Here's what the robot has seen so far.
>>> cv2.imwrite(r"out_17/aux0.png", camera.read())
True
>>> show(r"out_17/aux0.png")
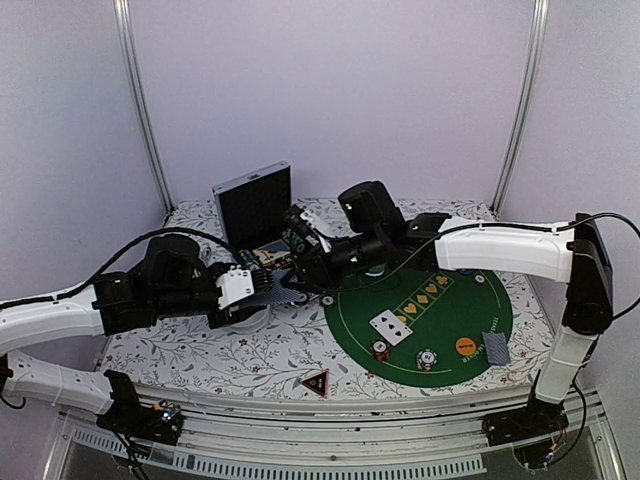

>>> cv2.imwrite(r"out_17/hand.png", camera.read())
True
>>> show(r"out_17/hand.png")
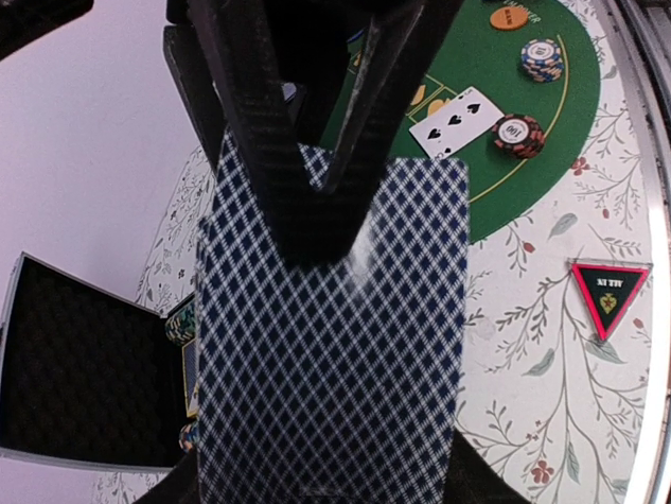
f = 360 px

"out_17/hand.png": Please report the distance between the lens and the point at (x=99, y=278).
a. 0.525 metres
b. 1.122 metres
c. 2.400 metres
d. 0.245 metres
a

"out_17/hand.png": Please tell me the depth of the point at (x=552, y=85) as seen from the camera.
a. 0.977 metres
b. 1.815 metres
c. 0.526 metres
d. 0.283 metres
d

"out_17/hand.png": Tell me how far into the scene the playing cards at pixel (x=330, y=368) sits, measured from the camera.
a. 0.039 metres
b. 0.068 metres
b

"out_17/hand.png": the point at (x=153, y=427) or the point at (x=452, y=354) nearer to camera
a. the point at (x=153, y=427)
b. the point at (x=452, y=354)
b

